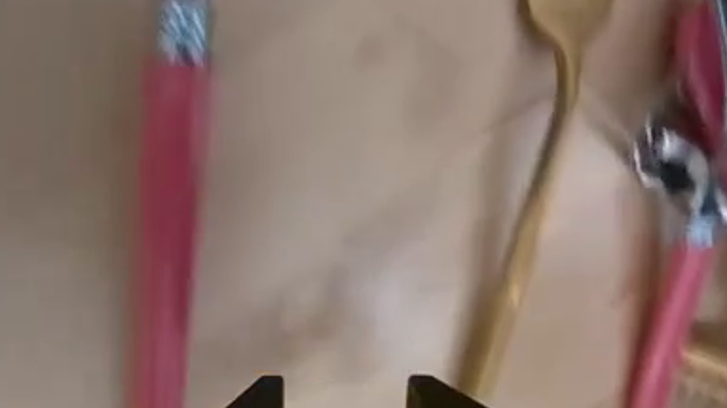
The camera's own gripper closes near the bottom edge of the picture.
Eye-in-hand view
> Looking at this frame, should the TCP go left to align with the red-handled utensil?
Yes
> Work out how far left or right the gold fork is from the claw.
5.8 centimetres right
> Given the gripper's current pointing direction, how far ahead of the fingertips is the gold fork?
Roughly 6.6 centimetres
